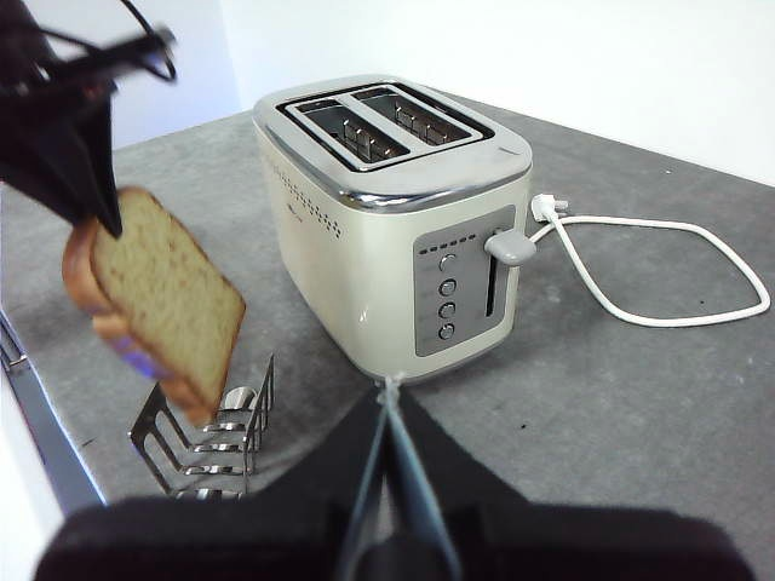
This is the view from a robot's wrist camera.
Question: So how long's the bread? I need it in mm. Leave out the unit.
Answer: 124

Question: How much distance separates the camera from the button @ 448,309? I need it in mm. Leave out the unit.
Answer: 395

